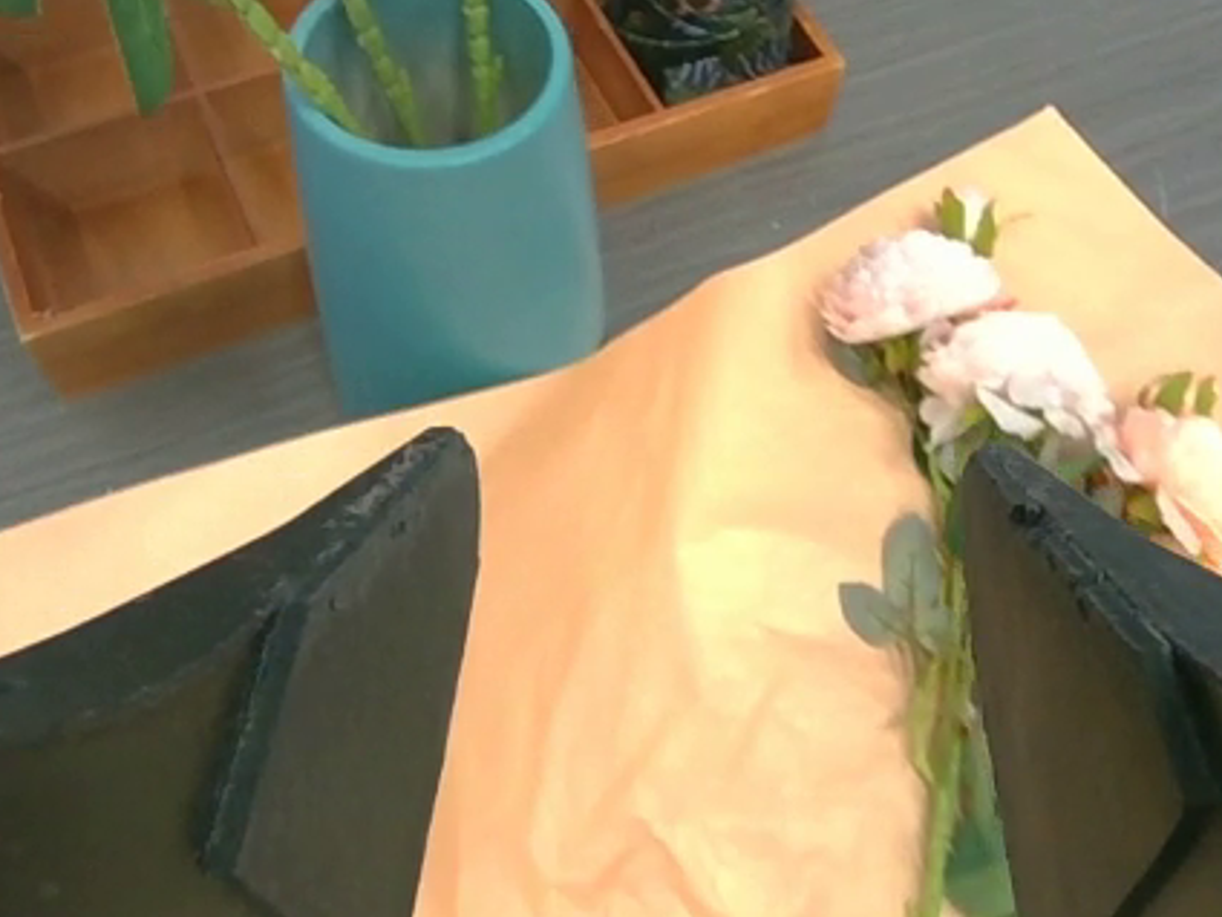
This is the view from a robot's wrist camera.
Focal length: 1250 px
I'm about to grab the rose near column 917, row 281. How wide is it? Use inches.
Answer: 1.6 in.
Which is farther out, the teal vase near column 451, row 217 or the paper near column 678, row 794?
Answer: The paper.
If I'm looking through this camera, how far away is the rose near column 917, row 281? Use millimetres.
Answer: 495 mm.
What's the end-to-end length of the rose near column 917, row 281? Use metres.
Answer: 0.067 m.
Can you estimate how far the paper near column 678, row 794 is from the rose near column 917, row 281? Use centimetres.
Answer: 21.2 cm.
